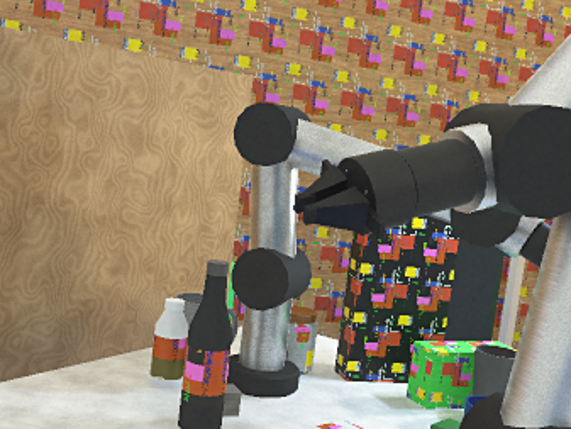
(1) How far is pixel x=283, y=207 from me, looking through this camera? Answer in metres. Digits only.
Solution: 1.29
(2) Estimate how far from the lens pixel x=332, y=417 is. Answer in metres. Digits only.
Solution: 1.24
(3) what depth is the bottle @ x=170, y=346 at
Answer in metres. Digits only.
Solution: 1.26
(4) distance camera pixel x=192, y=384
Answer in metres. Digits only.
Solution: 1.11
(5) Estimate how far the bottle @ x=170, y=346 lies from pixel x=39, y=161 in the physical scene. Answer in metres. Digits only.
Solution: 0.38
